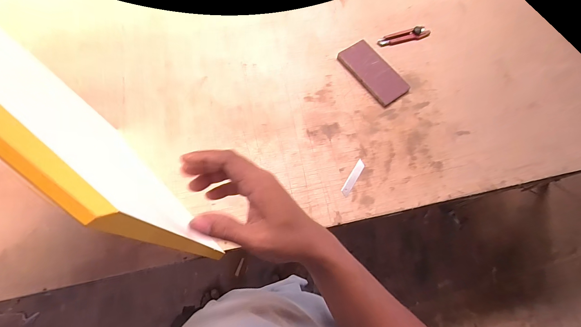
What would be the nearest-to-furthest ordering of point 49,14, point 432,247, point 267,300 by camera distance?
point 267,300 < point 49,14 < point 432,247

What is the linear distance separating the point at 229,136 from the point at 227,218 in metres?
0.424

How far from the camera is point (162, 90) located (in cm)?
69.7

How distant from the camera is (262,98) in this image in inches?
27.18

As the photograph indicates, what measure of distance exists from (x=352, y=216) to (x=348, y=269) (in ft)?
1.049

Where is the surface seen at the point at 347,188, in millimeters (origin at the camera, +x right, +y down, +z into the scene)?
(128, 56, 615)

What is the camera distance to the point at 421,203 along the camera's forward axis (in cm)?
60.9

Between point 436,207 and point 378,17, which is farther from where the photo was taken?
point 436,207

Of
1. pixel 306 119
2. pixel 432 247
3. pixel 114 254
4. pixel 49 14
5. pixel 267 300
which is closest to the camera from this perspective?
pixel 267 300

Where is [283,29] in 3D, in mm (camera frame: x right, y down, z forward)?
(-20, -390, 807)

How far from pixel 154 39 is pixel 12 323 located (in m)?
1.386

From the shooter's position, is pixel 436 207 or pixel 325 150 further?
pixel 436 207

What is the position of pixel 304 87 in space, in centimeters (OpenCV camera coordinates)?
(3.6, -19.4, 70.7)

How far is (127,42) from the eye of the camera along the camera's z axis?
2.508 feet

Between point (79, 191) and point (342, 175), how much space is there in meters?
0.520

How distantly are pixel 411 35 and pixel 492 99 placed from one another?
0.271m

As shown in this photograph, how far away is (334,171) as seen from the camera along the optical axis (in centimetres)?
63.1

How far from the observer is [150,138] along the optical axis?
25.57 inches

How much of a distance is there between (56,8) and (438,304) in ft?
5.654

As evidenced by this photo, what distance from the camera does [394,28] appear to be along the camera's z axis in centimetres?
78.4

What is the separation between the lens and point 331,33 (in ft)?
2.572

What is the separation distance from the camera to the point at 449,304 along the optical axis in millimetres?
1194

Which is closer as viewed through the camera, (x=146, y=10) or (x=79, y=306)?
(x=146, y=10)
